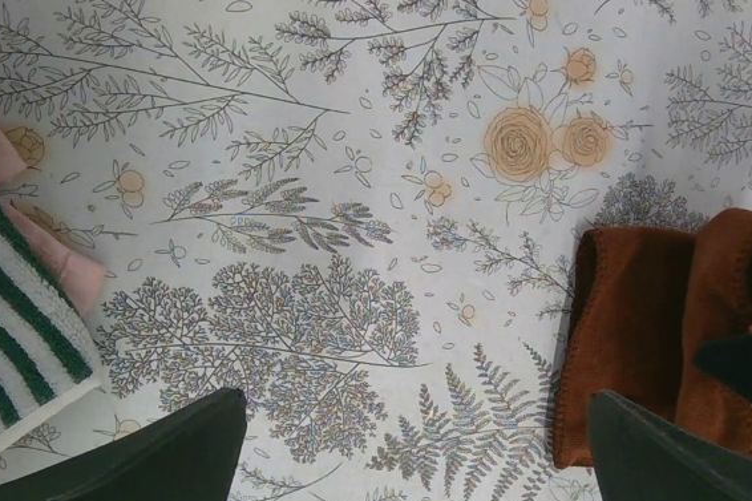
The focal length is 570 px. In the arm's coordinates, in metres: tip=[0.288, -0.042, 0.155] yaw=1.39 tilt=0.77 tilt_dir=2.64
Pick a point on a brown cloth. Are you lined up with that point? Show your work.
Brown cloth: at (748, 275)
Going straight down, the gripper lands at: (331, 321)
Offset right in the picture ≈ 0.183 m
Offset up in the picture ≈ 0.025 m
Picture right, in the arm's axes = (cos(yaw), sin(yaw)) = (cos(1.39), sin(1.39)) = (0.180, 0.984)
Picture up, in the arm's axes = (-sin(yaw), cos(yaw)) = (-0.984, 0.180)
Move = offset right × picture right + offset up × picture up = 0.183 × (0.180, 0.984) + 0.025 × (-0.984, 0.180) = (0.008, 0.185) m
Target = tip + move = (0.288, -0.042) + (0.008, 0.185) = (0.296, 0.143) m
Distance to move = √(0.008² + 0.185²) = 0.185 m
Lined up (within 0.02 m)? 0.185 ≥ 0.02, so no
